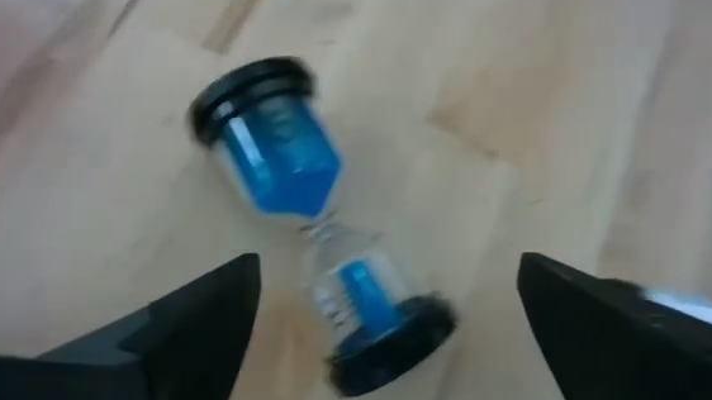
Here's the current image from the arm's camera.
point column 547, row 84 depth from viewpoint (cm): 19.5
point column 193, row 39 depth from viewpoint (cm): 17.1
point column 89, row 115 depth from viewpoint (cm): 15.7
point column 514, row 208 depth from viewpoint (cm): 17.8
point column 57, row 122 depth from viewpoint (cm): 15.4
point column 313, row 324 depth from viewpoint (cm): 15.3
